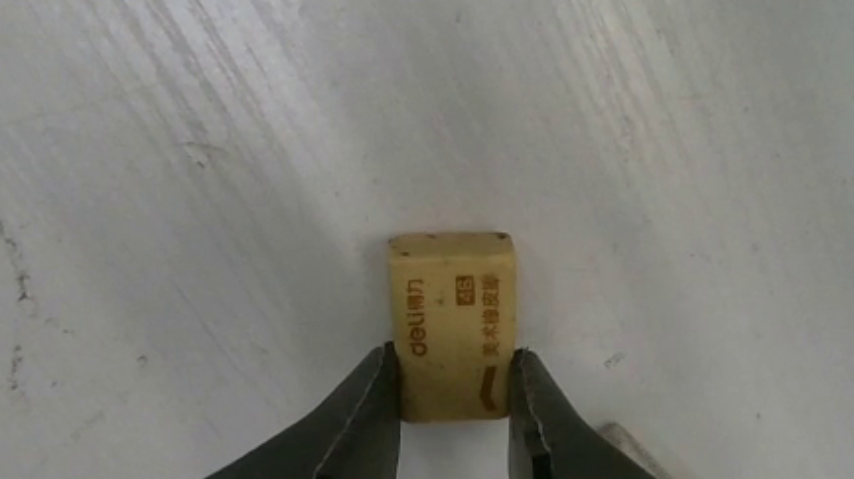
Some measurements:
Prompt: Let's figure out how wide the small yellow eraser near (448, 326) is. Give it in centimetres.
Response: 2cm.

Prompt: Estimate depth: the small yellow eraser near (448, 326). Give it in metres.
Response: 0.14m.

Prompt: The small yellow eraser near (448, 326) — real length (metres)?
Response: 0.04m.

